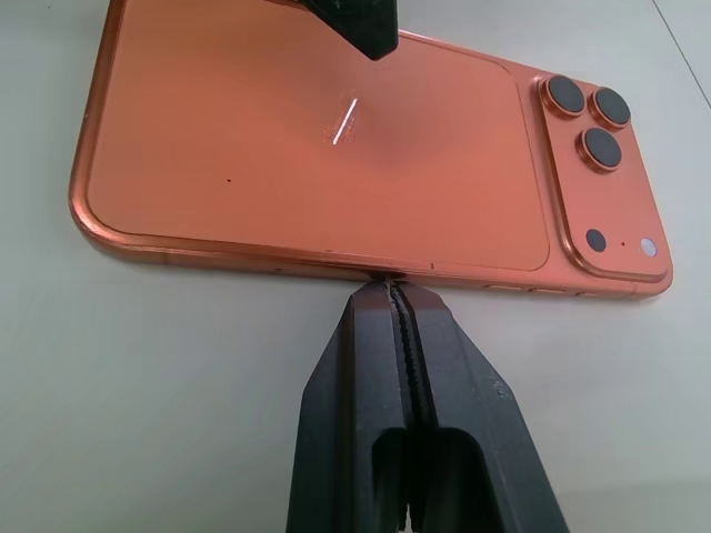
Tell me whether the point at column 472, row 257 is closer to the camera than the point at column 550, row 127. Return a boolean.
true
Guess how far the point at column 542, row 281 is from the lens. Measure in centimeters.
About 11.1 centimetres.
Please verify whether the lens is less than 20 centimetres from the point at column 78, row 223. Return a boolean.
true
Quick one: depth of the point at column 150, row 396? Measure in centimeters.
It's 8.3 centimetres away.
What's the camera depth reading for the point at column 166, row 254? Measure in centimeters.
The point at column 166, row 254 sits about 8.7 centimetres away.
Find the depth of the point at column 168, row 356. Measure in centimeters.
Roughly 8.6 centimetres.
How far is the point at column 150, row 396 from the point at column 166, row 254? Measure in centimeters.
approx 2.7 centimetres
